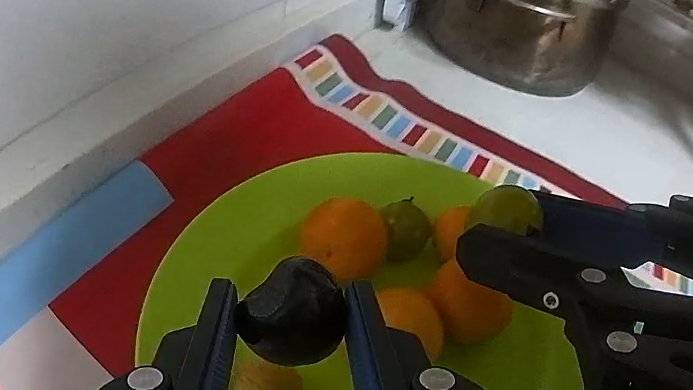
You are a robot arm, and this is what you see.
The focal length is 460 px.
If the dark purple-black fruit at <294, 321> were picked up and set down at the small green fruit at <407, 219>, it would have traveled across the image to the right.
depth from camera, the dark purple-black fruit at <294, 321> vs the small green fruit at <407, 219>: closer
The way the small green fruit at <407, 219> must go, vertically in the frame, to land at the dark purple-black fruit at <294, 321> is down.
